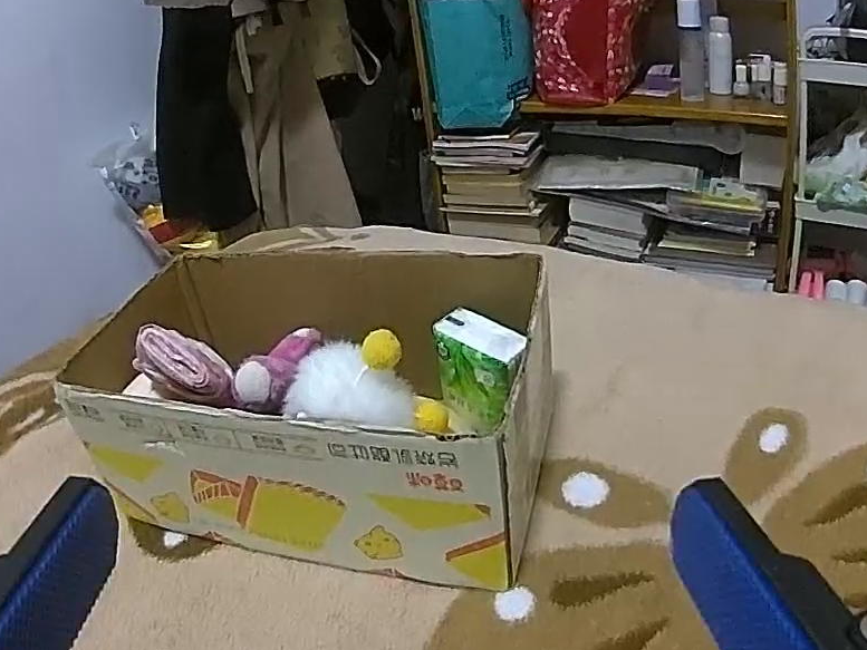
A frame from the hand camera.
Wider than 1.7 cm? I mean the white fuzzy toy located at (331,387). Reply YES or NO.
YES
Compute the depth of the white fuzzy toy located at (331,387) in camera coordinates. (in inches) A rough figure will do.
11 in
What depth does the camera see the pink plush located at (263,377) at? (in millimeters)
351 mm
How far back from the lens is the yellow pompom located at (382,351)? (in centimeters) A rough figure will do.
28 cm
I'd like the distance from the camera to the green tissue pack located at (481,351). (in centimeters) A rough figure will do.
36 cm
